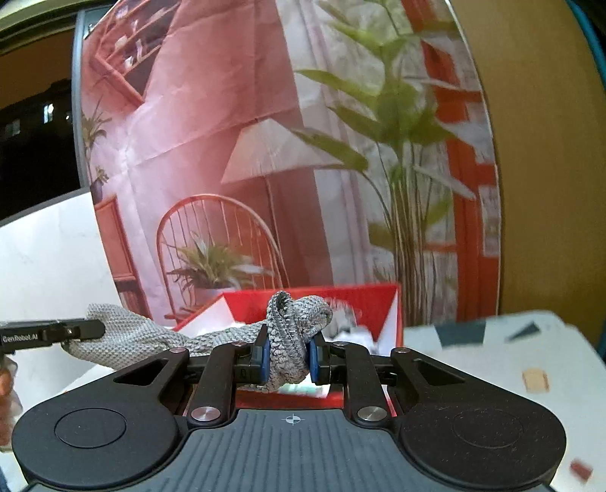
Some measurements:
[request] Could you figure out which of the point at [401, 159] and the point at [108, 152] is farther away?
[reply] Looks like the point at [108, 152].
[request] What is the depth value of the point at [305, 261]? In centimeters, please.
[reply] Depth: 65.2 centimeters.
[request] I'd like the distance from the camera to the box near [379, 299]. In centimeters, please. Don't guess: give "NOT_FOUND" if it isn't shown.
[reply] Its depth is about 40.3 centimeters.
